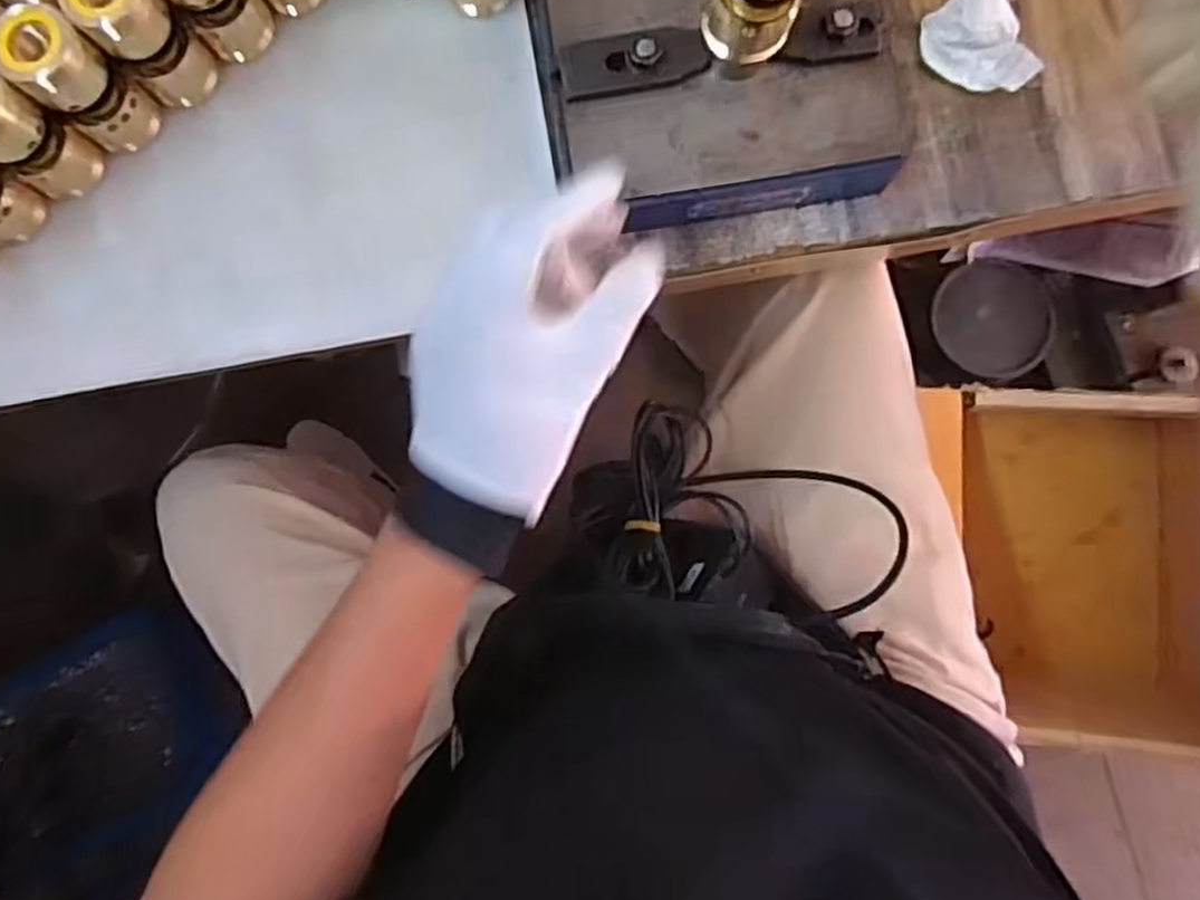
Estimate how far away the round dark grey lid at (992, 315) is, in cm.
109.1
